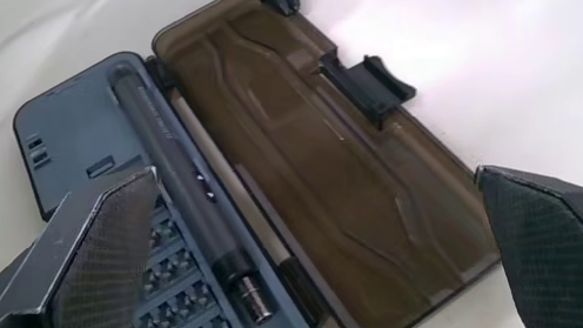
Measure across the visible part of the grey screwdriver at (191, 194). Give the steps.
Physical size ≈ 1.5 cm
Edge pixels: (175, 204), (203, 187)
Size in pixels = √((203 - 175)² + (204 - 187)²) = 33 px
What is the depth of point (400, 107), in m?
0.22
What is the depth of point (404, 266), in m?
0.18
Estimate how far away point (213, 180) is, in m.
0.21
